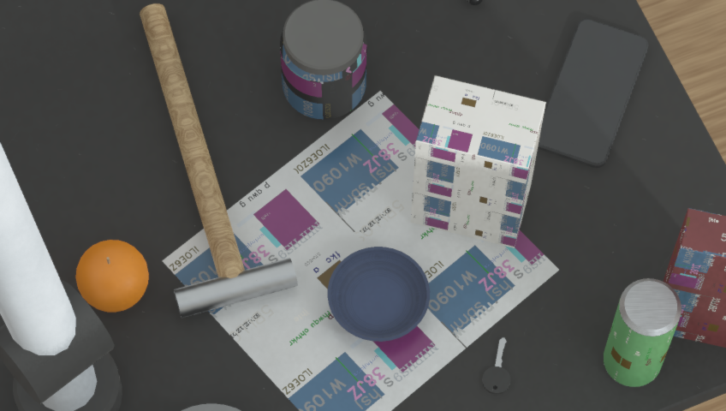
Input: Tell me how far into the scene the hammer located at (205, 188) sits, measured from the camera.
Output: 199 cm
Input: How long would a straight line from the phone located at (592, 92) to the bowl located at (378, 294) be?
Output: 29 cm
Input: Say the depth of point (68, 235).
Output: 200 cm
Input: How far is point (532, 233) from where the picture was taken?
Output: 201 cm
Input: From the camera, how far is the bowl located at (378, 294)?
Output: 197 cm
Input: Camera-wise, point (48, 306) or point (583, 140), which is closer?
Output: point (48, 306)
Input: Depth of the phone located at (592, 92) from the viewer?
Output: 206 cm
